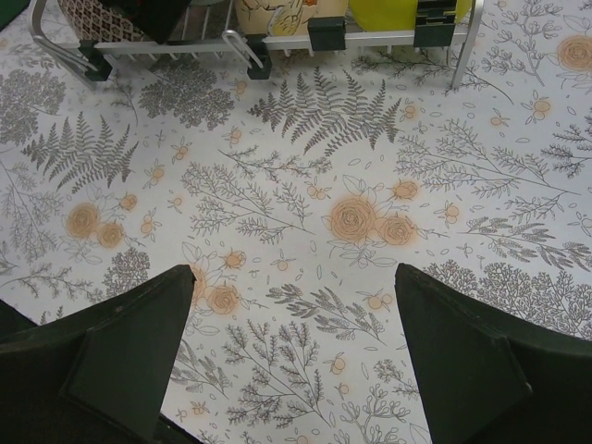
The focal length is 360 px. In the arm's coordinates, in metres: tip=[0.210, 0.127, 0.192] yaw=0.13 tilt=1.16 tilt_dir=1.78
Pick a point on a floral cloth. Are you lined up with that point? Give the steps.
Floral cloth: at (334, 171)
Spot straight below the gripper: (335, 304)
Gap right in the picture: about 0.003 m
Gap up in the picture: about 0.125 m
Picture right, in the arm's axes = (cos(yaw), sin(yaw)) = (cos(0.13), sin(0.13)) = (0.992, 0.130)
Picture up, in the arm's axes = (-sin(yaw), cos(yaw)) = (-0.130, 0.992)
Move = gap right * picture right + gap up * picture up = 0.003 * (0.992, 0.130) + 0.125 * (-0.130, 0.992) = (-0.013, 0.124) m
New position = tip + move = (0.210, 0.127) + (-0.013, 0.124) = (0.197, 0.251) m
Distance to move = sqrt((-0.013)^2 + 0.124^2) = 0.125 m
Lined up (within 0.02 m)? 0.125 >= 0.02, so no
